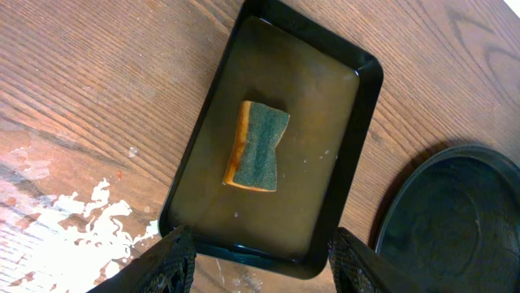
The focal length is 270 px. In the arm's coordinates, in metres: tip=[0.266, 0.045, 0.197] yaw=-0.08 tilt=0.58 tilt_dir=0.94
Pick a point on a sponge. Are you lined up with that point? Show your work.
Sponge: at (262, 121)
Spot straight below the gripper: (200, 183)
Error right in the image ≈ 0.061 m
Error up in the image ≈ 0.067 m
Image right, in the arm's axes = (cos(yaw), sin(yaw)) = (cos(-0.08), sin(-0.08)) = (0.997, -0.080)
Image up, in the arm's axes = (-sin(yaw), cos(yaw)) = (0.080, 0.997)
Move = error right × image right + error up × image up = 0.061 × (0.997, -0.080) + 0.067 × (0.080, 0.997) = (0.066, 0.062) m
New position = tip + move = (0.266, 0.045) + (0.066, 0.062) = (0.332, 0.107) m
Length of the move = √(0.066² + 0.062²) = 0.091 m
Lined up (within 0.02 m)? 0.091 ≥ 0.02, so no
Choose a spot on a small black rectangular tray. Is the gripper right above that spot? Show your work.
Small black rectangular tray: at (301, 24)
Spot straight below the gripper: (200, 183)
Error right in the image ≈ 0.106 m
Error up in the image ≈ 0.180 m
Image right, in the arm's axes = (cos(yaw), sin(yaw)) = (cos(-0.08), sin(-0.08)) = (0.997, -0.080)
Image up, in the arm's axes = (-sin(yaw), cos(yaw)) = (0.080, 0.997)
Move = error right × image right + error up × image up = 0.106 × (0.997, -0.080) + 0.180 × (0.080, 0.997) = (0.120, 0.171) m
New position = tip + move = (0.266, 0.045) + (0.120, 0.171) = (0.386, 0.216) m
Length of the move = √(0.120² + 0.171²) = 0.209 m
Lined up (within 0.02 m)? 0.209 ≥ 0.02, so no
